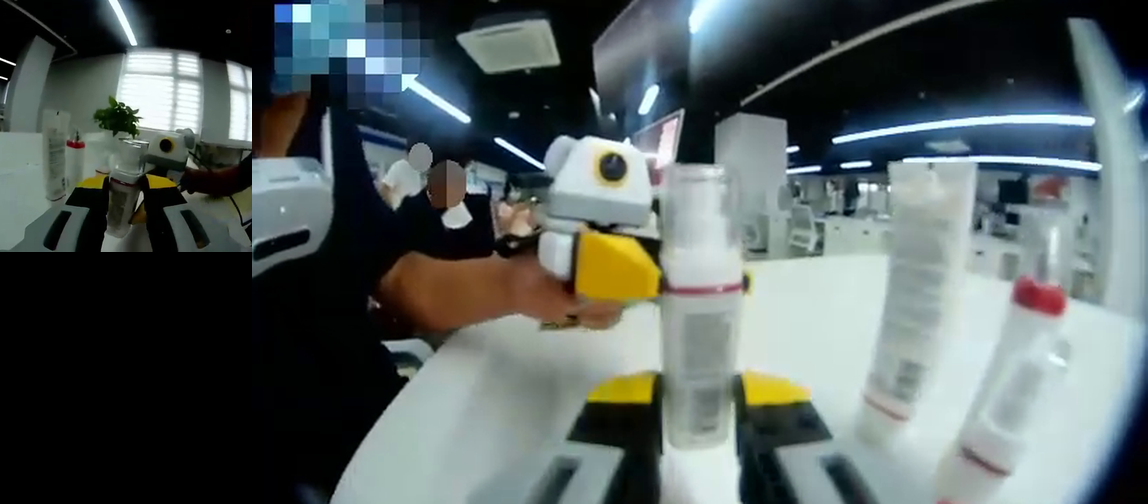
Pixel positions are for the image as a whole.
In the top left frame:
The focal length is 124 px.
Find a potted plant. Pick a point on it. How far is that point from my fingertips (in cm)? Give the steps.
Where the fingertips would meet: at (121, 167), depth ≈ 12.4 cm
Potted plant: at (119, 118), depth ≈ 86.9 cm
Forward = object depth - fingertip depth = 86.9 - 12.4 = 74.5 cm
Right of the fingertips ≈ -3.0 cm
Down from the fingertips ≈ -6.0 cm
Straight-line distance = √(forward² + right² + down²) = √(74.5² + (-3.0)² + (-6.0)²) = 74.8 cm
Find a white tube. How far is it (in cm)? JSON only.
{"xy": [55, 155], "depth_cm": 16.6}
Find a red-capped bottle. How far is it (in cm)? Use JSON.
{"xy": [74, 164], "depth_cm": 23.4}
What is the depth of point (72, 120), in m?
2.755
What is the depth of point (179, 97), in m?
2.204
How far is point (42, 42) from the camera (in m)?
1.935
